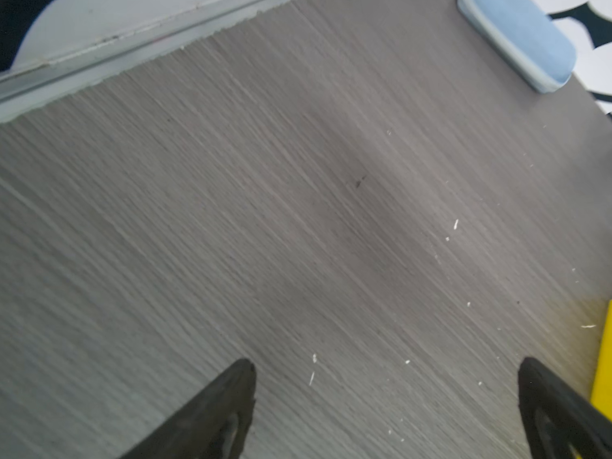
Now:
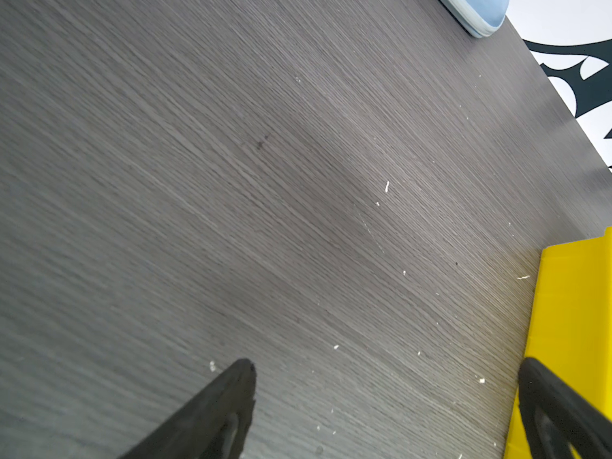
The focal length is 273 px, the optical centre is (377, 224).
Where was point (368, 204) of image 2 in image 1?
[439, 238]
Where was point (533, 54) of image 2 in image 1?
[599, 104]
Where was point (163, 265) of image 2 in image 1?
[287, 272]
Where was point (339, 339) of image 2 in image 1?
[410, 355]
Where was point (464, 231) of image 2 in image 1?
[526, 272]
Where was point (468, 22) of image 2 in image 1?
[533, 79]
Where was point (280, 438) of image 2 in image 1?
[359, 432]
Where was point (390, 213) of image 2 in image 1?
[458, 249]
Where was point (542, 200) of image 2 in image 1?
[609, 249]
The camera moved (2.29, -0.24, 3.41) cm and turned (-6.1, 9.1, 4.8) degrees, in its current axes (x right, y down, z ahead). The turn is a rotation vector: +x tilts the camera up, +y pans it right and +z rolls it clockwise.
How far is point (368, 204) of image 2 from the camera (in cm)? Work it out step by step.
In image 1: (439, 238)
Lens distortion: small
Without the rotation = (439, 238) rotated by (6.1, -9.1, -4.8) degrees = (394, 206)
Disparity in x = 394 - 368 = 26 px
Pixels from centre = 394 - 377 = 17 px
Depth = (focal length · move right - pixels from centre · move ahead) / disparity = (273 · 2.29 - 17 · 3.41) / 26 = (625.17 - 57.97) / 26 = 567.2 / 26 = 21.8 cm
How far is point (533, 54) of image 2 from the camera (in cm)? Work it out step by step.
In image 1: (599, 104)
Lens distortion: small, but non-square pixels can throw off triangulation
Estimated depth ≈ 45.6 cm
